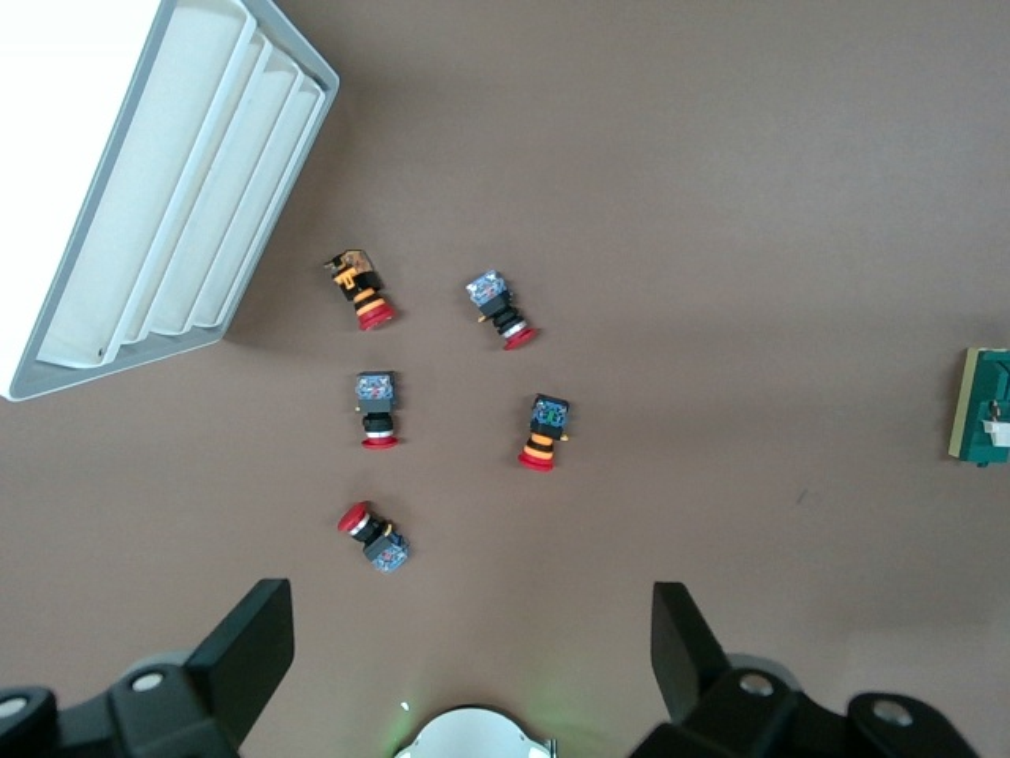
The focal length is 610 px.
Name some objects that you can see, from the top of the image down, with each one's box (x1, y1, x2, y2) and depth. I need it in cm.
small toy figure: [325, 250, 396, 330], 58.5 cm
small toy figure: [466, 270, 537, 351], 59.6 cm
small toy figure: [355, 371, 398, 450], 61.2 cm
small toy figure: [518, 395, 570, 472], 62.3 cm
small toy figure: [338, 501, 409, 573], 64.9 cm

